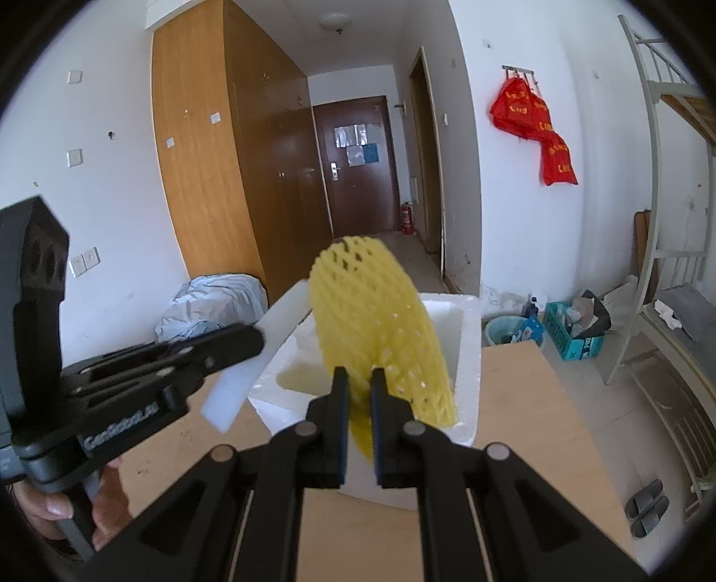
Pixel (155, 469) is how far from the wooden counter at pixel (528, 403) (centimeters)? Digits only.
55.6
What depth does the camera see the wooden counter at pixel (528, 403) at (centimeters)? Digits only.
30.9
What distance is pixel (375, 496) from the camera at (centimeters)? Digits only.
22.4
